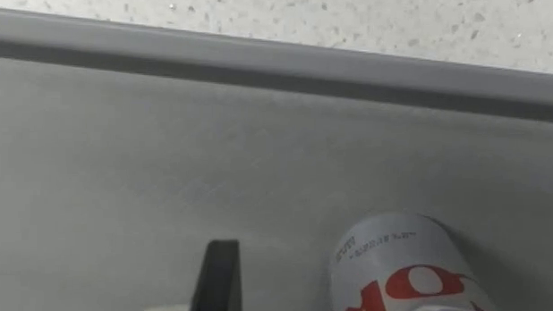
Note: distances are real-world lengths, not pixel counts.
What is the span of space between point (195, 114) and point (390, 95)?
7.9cm

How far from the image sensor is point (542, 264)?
11.18 inches

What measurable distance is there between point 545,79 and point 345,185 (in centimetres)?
8.8

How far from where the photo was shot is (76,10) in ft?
0.86

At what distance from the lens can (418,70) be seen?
248 millimetres

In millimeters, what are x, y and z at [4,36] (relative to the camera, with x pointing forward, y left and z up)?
(248, 101, 44)

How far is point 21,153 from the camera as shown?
274 mm

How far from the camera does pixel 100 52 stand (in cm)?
25.0

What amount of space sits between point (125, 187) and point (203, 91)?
53 millimetres

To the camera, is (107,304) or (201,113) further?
(107,304)

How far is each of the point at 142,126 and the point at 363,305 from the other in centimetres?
12.0

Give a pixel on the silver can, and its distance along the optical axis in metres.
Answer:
(399, 277), 0.212 metres

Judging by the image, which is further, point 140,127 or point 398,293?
point 140,127

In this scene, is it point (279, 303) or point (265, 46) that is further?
point (279, 303)

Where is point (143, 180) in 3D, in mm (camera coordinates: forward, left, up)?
(276, 56, -11)

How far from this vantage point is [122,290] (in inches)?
11.39

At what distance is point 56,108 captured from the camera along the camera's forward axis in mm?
269

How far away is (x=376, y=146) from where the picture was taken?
0.891 ft
